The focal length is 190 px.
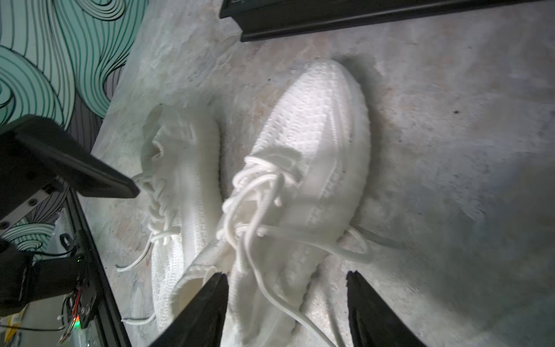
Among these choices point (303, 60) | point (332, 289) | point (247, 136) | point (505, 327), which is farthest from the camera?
point (247, 136)

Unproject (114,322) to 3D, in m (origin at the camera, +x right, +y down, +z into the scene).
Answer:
(-0.262, 0.219, 0.302)

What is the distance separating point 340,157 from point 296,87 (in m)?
0.064

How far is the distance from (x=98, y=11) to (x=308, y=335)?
77.0 centimetres

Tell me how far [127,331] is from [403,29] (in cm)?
47.4

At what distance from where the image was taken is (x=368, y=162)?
5.55 inches

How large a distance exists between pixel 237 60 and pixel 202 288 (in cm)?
26.2

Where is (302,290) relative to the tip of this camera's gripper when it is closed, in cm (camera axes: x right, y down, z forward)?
(1.4, 3.1, 4.7)

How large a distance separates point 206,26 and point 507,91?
385mm

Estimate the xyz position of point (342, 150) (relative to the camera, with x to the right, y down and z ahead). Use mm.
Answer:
(41, -13, 134)

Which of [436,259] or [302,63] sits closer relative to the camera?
[436,259]

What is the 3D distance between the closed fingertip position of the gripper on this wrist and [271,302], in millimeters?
44

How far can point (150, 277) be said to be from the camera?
0.279m

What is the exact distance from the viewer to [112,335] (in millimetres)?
297

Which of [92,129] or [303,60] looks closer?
[303,60]

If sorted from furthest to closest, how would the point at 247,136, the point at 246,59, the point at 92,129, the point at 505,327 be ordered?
the point at 92,129
the point at 246,59
the point at 247,136
the point at 505,327

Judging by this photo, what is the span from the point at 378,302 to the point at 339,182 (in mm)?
73

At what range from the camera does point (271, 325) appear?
0.134 meters

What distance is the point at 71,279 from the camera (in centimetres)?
35.1

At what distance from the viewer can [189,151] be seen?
21.4 centimetres

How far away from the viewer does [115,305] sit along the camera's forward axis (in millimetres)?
318

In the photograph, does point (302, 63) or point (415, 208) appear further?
point (302, 63)

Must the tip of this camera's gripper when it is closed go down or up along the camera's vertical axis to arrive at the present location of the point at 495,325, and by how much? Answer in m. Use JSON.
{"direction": "down", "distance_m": 0.029}

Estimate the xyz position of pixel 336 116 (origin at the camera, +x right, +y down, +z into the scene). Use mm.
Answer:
(38, -36, 137)

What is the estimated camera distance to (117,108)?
1.599ft

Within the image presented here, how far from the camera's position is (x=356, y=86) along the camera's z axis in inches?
5.68

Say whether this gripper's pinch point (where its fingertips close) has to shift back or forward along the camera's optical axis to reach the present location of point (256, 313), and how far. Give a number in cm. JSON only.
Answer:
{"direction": "forward", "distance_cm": 2.9}
